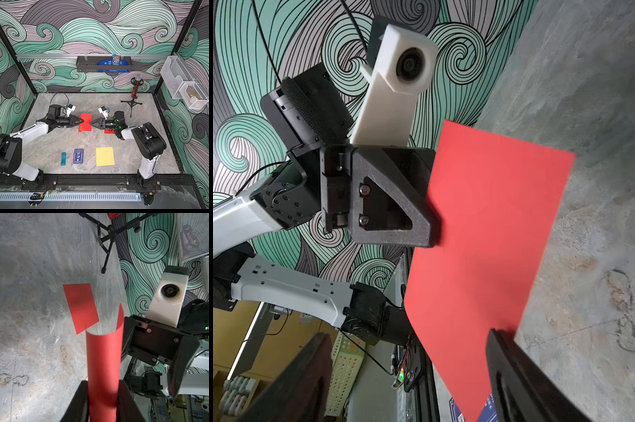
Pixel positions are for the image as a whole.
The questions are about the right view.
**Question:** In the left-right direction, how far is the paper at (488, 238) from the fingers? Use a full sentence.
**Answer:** Lining my fingers up with the paper at (488, 238) takes a sideways move of 3.5 cm right.

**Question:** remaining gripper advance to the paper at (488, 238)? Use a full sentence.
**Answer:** In the pointing direction, the distance still to close between the jaws and the paper at (488, 238) is 2.2 cm.

